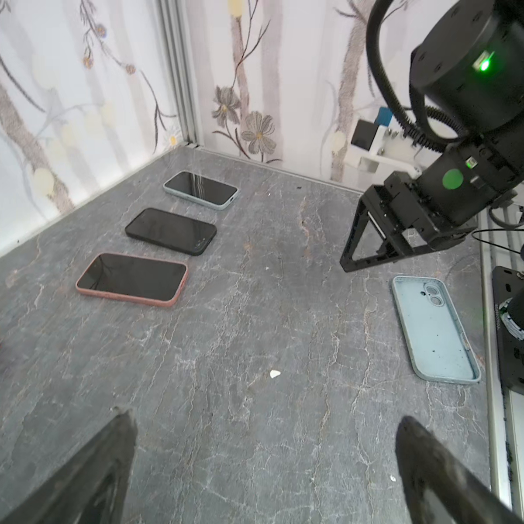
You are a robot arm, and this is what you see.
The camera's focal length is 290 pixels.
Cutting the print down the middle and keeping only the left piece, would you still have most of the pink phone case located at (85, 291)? Yes.
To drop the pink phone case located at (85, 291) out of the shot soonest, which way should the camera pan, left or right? Right.
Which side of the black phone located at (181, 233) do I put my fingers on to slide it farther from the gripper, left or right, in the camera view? Right.
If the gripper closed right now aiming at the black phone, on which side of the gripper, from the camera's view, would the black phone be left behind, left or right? Left.
